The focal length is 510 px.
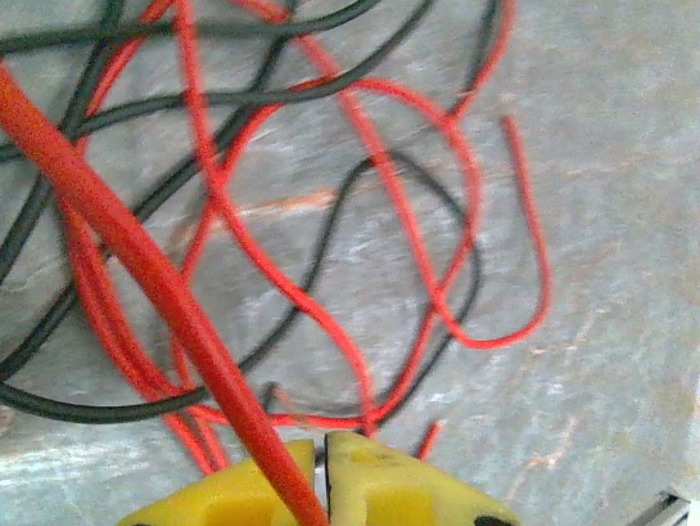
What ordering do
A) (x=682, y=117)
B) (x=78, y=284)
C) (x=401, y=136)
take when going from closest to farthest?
(x=78, y=284), (x=401, y=136), (x=682, y=117)

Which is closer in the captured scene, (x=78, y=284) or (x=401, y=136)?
(x=78, y=284)

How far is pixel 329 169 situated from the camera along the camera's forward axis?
150mm

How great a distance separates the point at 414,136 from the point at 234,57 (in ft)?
0.234

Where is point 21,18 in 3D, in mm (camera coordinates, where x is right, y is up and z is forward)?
(-62, 46, 92)

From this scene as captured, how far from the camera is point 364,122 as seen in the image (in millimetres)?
153

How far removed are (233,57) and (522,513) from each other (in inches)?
10.55

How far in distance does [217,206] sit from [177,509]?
0.073 m

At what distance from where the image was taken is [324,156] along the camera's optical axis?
147mm

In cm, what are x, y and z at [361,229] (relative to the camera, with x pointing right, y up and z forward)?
(0.4, 1.1, 16.2)

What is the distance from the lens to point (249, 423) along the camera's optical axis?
0.052 m

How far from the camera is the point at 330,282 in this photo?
156 mm

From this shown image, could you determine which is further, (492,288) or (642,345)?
(642,345)

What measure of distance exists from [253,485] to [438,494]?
26 mm

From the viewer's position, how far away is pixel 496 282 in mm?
223

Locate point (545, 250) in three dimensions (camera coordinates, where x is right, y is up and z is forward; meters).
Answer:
(0.095, 0.006, 0.252)

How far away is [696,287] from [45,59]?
0.529m

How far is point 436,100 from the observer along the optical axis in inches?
7.08

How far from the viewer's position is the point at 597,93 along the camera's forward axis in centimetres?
27.1

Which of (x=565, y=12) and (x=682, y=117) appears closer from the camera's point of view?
(x=565, y=12)

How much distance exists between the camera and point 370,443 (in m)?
0.086

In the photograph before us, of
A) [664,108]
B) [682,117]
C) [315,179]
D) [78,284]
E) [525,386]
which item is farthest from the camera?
[682,117]

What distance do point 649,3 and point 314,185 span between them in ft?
0.895
